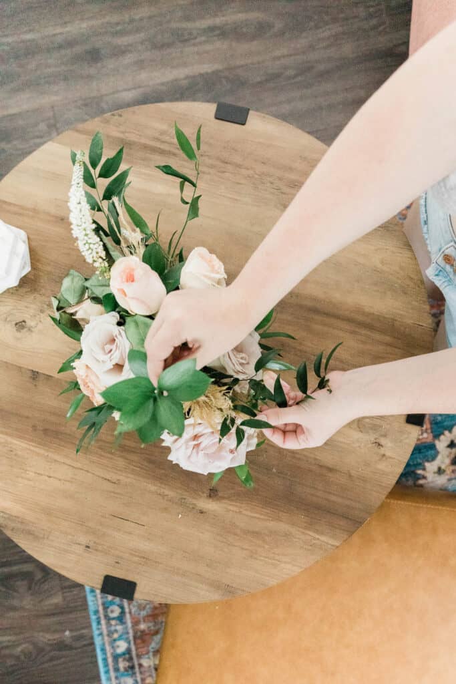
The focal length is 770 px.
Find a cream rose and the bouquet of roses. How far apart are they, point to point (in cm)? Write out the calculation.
Cream rose: pixel (207, 448), depth ≈ 87.1 cm
Bouquet of roses: pixel (130, 312), depth ≈ 83.9 cm
Gap across the image ≈ 17.3 cm
Depth gap = 87.1 − 83.9 = 3.2 cm
Total distance = √(gap across the image² + depth gap²) = √(17.3² + 3.2²) = 17.6 cm
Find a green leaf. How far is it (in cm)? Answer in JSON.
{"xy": [183, 381], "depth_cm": 68.9}
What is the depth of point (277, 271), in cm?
77.5
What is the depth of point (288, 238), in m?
0.750
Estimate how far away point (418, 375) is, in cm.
93.3
